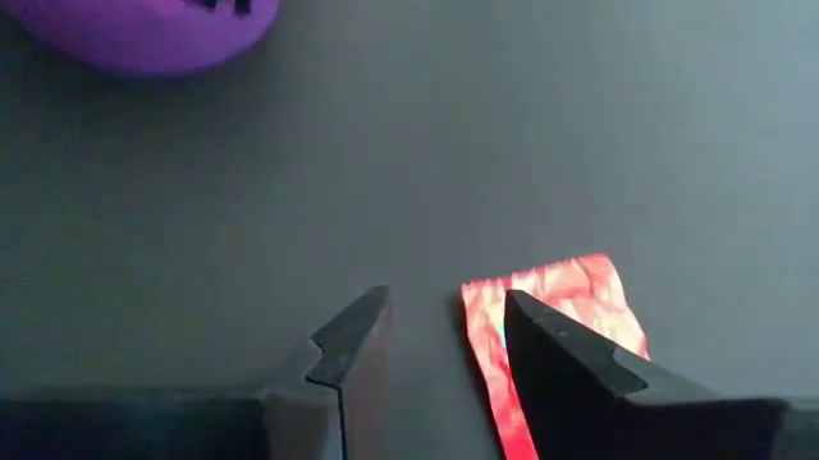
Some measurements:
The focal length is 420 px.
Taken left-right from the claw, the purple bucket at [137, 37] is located 0.114 meters to the left.
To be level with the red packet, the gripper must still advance 0.055 meters.
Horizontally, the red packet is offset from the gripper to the right.
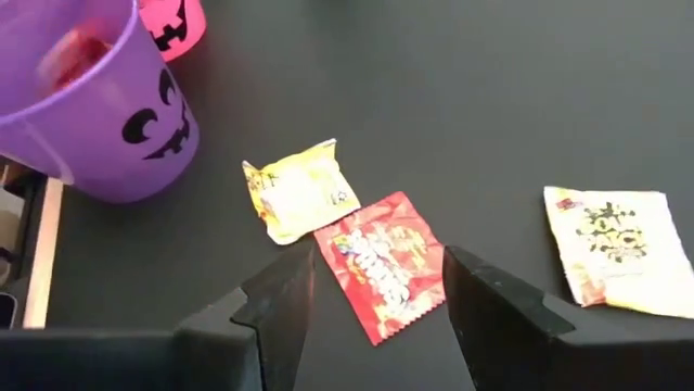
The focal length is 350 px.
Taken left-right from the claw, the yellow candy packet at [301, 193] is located 0.047 meters to the left.
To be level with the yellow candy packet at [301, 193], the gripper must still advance 0.149 meters.
